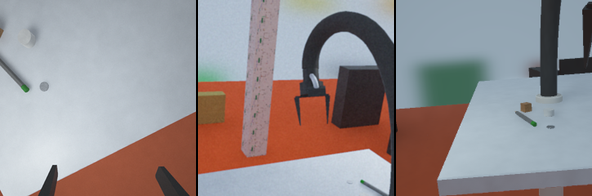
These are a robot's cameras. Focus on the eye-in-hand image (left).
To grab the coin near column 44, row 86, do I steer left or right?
Left, no doubt.
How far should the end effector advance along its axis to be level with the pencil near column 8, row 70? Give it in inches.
Around 7.7 inches to go.
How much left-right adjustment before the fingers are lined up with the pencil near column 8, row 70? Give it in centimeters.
16.9 centimeters left or so.
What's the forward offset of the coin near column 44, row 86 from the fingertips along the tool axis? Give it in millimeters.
177 millimeters forward.
